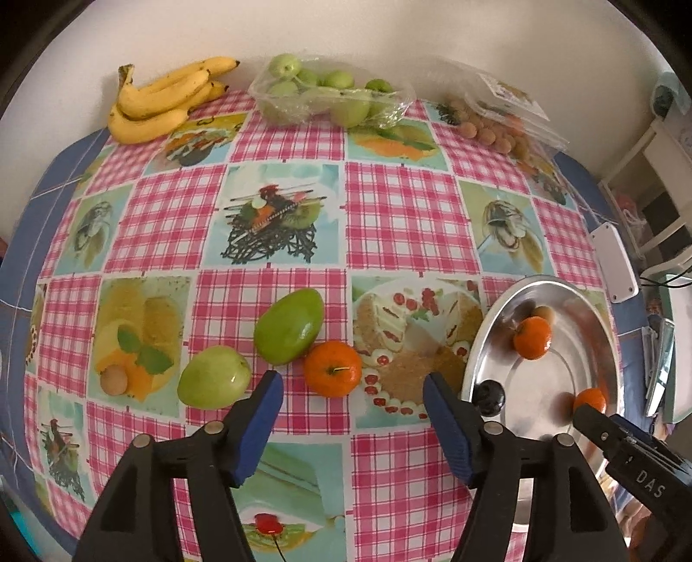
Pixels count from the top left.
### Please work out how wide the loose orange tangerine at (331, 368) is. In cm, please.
3.7 cm or so.

